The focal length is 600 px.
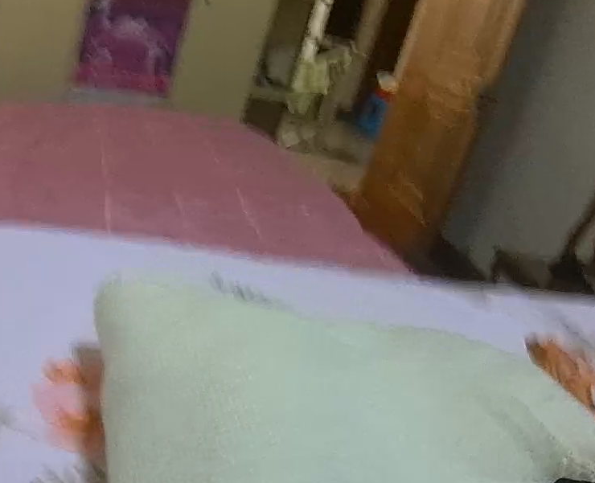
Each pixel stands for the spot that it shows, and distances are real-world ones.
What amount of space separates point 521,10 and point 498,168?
82.1 cm

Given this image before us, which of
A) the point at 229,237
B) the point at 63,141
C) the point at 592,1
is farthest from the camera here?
the point at 592,1

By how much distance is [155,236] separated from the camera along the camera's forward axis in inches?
41.33

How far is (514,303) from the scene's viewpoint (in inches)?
21.33

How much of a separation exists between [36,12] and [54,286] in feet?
6.84

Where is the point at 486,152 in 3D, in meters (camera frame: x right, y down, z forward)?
(0.977, -0.495, 3.014)

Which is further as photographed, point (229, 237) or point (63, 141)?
point (63, 141)

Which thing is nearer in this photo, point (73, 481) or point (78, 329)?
point (73, 481)

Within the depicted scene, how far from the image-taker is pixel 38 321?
29.4 centimetres

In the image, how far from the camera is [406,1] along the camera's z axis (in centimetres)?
581.9

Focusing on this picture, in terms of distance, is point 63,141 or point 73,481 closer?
point 73,481

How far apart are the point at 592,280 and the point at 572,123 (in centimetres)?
73.0

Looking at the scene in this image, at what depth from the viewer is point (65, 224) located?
993 mm

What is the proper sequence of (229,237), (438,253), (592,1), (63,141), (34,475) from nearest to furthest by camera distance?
1. (34,475)
2. (229,237)
3. (63,141)
4. (592,1)
5. (438,253)

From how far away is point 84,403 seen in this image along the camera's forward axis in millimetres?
254

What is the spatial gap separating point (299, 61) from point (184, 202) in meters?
1.97

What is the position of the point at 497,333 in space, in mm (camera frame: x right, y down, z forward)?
(162, 68, 466)

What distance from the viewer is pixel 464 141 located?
9.383 feet

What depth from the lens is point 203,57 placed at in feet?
7.82

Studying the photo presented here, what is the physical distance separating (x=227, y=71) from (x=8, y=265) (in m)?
2.26

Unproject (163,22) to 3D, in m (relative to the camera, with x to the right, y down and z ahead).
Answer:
(-0.491, -0.888, 2.247)

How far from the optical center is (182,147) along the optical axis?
63.70 inches

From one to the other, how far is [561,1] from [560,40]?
8.50 inches
